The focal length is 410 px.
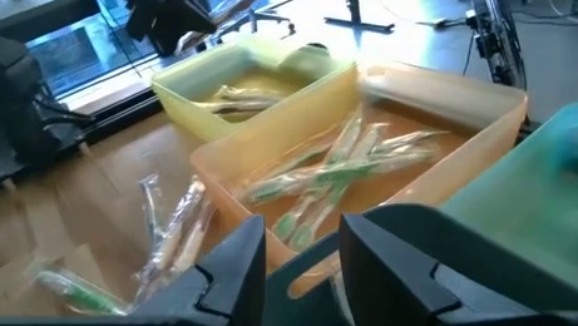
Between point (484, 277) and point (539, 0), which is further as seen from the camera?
point (539, 0)

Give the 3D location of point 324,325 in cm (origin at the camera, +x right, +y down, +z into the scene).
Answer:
(2.2, 10.2, 25.7)

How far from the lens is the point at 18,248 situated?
1.373 feet

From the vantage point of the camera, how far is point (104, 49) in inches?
130.16

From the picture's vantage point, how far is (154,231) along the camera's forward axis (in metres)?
0.382

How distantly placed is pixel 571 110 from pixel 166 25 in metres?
0.402

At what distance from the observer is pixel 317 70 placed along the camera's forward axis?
566 millimetres

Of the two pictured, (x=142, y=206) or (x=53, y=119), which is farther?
(x=53, y=119)

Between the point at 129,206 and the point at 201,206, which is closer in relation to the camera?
the point at 201,206

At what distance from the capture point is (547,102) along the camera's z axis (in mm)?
1932

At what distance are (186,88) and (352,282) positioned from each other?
575 millimetres

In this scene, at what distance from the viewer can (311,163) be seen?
1.414 ft

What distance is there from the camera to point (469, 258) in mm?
234

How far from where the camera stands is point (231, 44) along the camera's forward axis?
0.664 meters

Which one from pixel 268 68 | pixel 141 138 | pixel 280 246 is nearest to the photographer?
pixel 280 246

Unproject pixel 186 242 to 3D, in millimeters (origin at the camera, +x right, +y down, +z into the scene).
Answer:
(-92, 71, 360)

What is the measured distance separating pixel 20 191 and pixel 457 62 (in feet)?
7.844

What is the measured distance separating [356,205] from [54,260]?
30.1 cm

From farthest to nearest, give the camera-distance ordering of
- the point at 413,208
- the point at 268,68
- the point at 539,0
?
the point at 539,0 > the point at 268,68 > the point at 413,208

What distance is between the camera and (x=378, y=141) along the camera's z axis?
428 millimetres

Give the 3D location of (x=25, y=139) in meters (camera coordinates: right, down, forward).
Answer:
(-0.357, -0.031, 0.530)

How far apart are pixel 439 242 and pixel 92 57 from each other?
12.023 feet

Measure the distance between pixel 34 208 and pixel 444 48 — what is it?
2.592 meters
